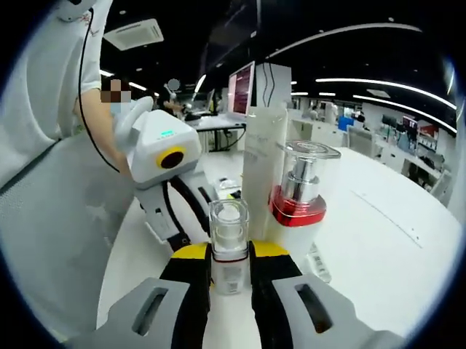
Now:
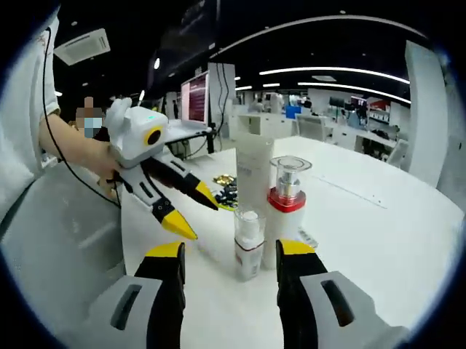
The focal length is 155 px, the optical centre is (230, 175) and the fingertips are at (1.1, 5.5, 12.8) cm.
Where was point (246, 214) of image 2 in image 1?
[223, 212]
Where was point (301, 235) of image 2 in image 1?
[315, 262]
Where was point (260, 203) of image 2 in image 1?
[260, 207]
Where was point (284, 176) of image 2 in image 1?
[296, 168]
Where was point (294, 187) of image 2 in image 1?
[309, 186]
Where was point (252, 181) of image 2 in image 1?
[257, 174]
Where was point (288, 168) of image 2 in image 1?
[303, 153]
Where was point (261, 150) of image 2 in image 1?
[271, 128]
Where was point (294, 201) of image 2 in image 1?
[307, 209]
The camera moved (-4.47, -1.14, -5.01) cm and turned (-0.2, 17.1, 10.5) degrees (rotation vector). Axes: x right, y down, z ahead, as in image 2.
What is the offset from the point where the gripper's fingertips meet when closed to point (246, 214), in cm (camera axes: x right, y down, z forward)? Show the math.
In image 1: (223, 212)
Lens distortion: small
Without the rotation = (223, 212) rotated by (0.2, -17.1, -10.5) degrees = (182, 218)
Shift in x = 182 − 246 = -64 px
Pixels from centre = 182 − 230 = -48 px
Depth = (focal length × move right − pixels from centre × move ahead) / shift = (155 × (-4.47) − (-48) × (-5.01)) / (-64) = (-692.85 − 240.48) / (-64) = -933.33 / (-64) = 14.6 cm
Right of the camera ≈ 1.6 cm
Down from the camera ≈ 3.8 cm
Offset = (right, down, depth) − fingertips = (1.6, 3.8, 14.6) − (1.1, 5.5, 12.8) = (0.5, -1.7, 1.8) cm
Between the fingers? no
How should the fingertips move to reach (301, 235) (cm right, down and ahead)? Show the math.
In image 1: (315, 262)
Lens distortion: too large to triangulate
Depth ≈ 22.7 cm
Right of the camera ≈ 12.0 cm
Down from the camera ≈ 10.2 cm
Offset = (right, down, depth) − fingertips = (12.0, 10.2, 22.7) − (1.1, 5.5, 12.8) = (10.9, 4.7, 9.9) cm
Between the fingers? no
